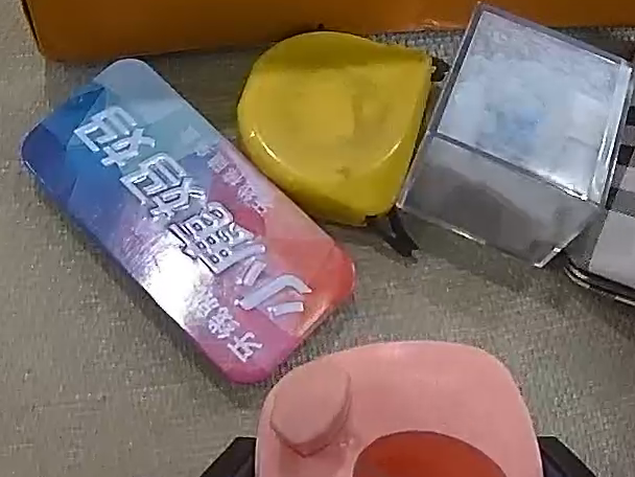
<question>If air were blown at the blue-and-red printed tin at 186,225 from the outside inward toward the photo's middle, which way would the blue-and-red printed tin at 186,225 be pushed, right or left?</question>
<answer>right</answer>
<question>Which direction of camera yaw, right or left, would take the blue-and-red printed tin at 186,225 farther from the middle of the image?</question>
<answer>right</answer>
